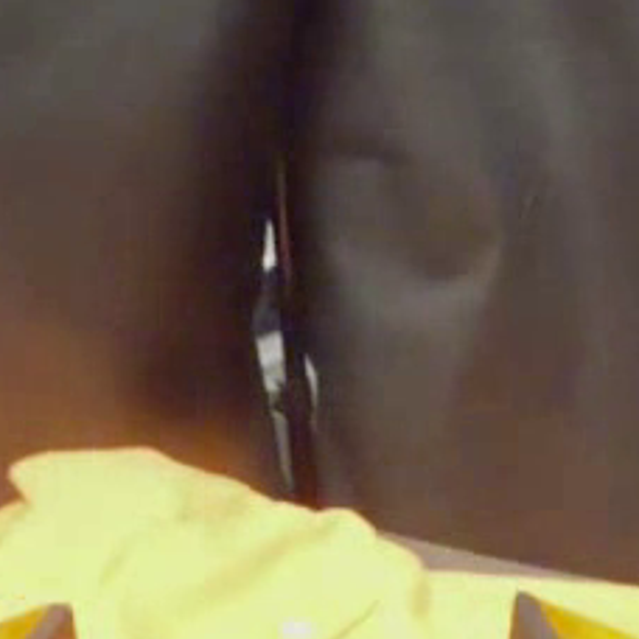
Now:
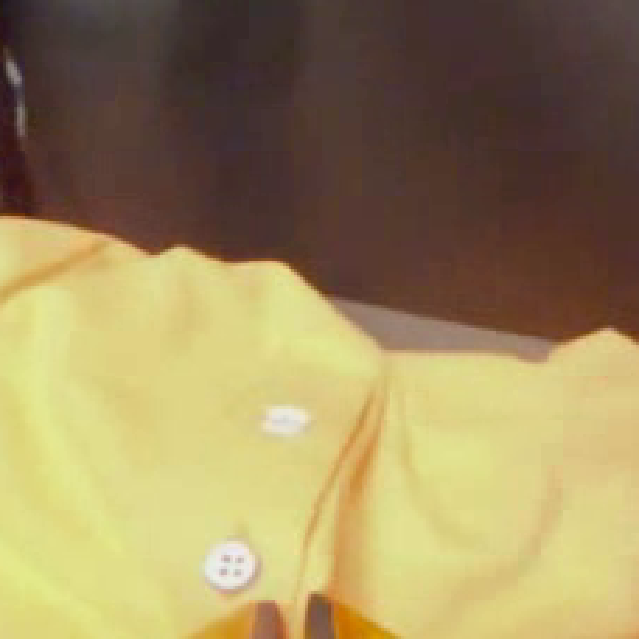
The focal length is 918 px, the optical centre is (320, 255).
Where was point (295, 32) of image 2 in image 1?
[577, 347]
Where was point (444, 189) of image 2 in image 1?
out of view
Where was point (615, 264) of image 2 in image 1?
out of view
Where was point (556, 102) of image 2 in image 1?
out of view
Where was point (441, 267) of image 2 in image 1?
out of view
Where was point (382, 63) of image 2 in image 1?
out of view
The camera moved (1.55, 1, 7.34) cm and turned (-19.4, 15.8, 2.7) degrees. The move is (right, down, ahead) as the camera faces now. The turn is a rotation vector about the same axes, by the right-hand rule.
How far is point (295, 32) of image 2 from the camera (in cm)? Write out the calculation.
Same point in image 1: (577, 347)
Lens distortion: too large to triangulate
Depth by eye ≈ 49.9 cm
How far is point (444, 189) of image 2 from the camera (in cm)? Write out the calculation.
Same point in image 1: out of view, so can't triangulate
Depth by eye ≈ 52.6 cm
